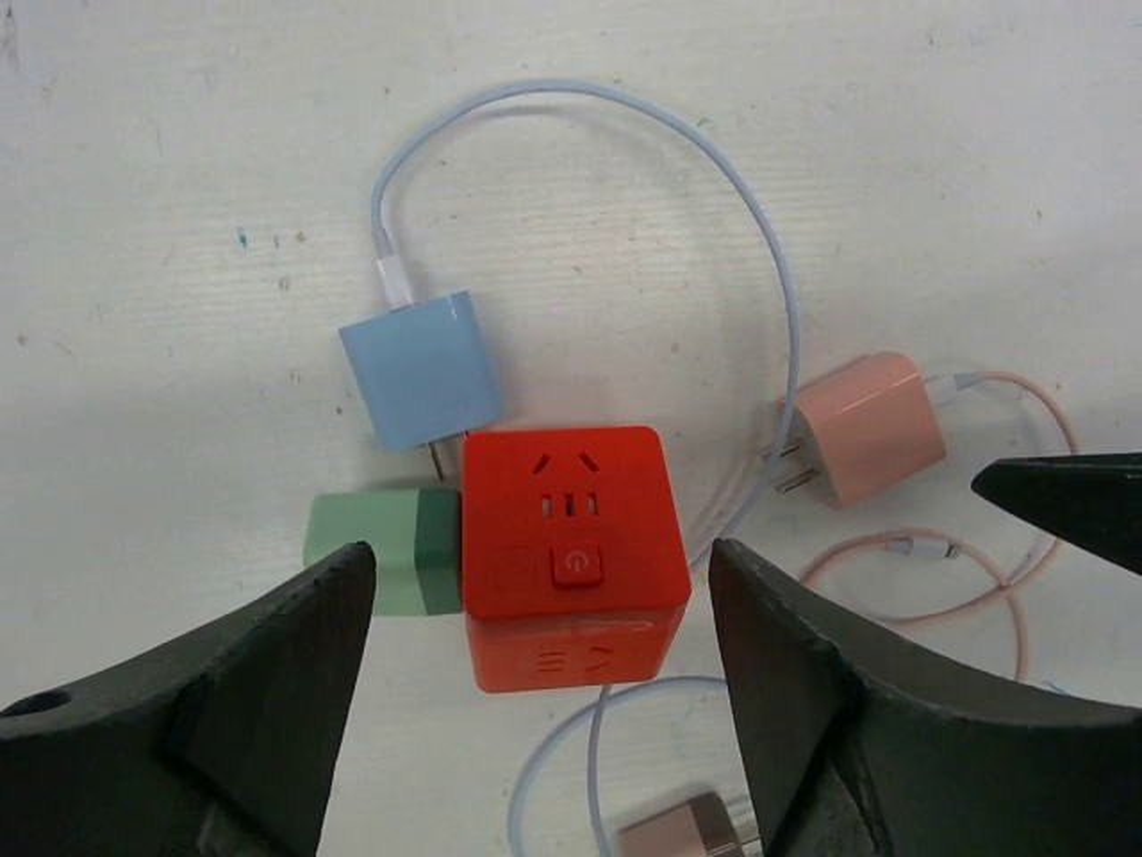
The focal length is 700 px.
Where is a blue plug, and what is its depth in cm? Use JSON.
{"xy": [420, 372], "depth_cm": 21.3}
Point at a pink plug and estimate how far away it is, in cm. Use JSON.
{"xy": [864, 429], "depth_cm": 23.3}
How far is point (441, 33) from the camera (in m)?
0.22
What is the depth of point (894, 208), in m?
0.25
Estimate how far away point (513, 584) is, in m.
0.18
